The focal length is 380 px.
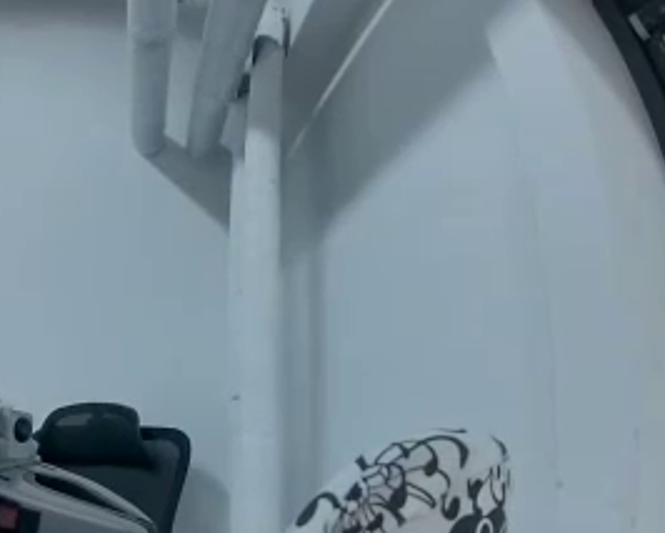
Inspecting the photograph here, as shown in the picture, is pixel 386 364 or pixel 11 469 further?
pixel 386 364

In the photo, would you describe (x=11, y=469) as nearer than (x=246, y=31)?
Yes

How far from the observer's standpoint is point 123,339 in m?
1.108

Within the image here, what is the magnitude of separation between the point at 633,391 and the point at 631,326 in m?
0.060

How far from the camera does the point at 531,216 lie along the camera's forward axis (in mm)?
458

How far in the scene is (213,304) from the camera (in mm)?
1276

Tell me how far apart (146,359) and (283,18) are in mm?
1139

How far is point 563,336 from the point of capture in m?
0.374

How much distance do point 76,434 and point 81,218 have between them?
2.413 feet

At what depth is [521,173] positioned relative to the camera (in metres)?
0.481

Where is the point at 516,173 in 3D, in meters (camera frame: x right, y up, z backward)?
(0.237, 0.127, -0.488)

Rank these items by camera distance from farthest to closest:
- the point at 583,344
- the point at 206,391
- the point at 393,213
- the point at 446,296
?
the point at 206,391 → the point at 393,213 → the point at 446,296 → the point at 583,344

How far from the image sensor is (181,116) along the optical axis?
142.8 cm

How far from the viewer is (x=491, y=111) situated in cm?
53.9

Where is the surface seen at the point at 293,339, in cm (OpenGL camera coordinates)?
(-10.8, -20.2, -104.8)

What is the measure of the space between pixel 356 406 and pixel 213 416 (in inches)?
24.53

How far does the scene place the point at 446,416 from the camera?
532 mm
